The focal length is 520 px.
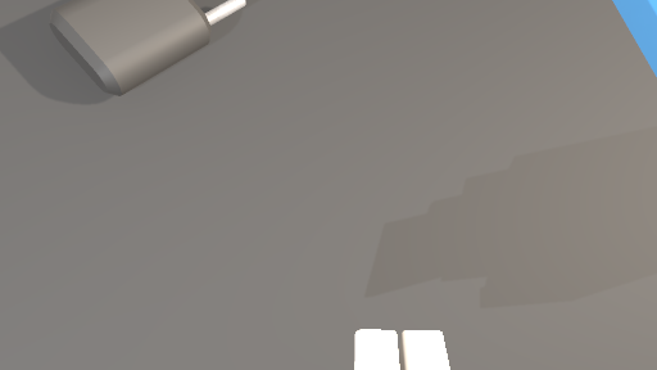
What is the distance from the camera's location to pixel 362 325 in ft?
0.577

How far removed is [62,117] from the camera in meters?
0.167

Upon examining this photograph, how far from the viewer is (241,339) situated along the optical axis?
0.163 metres

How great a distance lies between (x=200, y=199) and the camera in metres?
0.172

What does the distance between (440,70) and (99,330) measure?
160mm

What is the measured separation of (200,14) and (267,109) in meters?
0.039

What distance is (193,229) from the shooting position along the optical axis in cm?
16.9

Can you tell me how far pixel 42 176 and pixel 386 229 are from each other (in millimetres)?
113

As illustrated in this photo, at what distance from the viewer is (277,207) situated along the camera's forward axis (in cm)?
17.9

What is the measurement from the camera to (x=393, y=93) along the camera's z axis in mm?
208

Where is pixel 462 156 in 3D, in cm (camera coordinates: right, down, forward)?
(5.5, -1.2, 20.9)

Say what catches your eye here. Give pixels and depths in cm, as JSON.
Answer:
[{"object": "charger", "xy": [136, 26], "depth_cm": 16.6}]

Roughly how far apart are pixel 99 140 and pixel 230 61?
53 mm

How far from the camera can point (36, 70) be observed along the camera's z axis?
0.169 m

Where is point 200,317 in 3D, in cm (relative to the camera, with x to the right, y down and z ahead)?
(-3.9, 4.1, 16.2)
